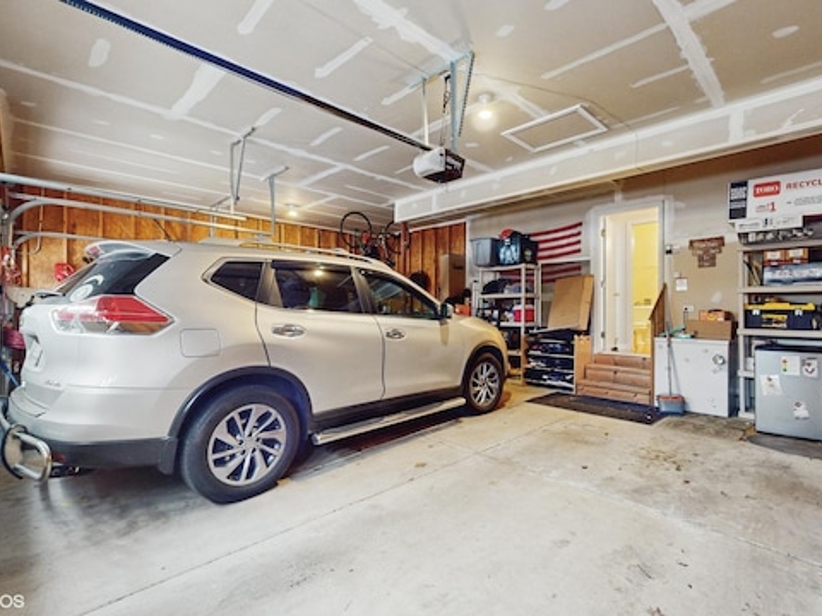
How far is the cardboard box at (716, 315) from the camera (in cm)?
443.8
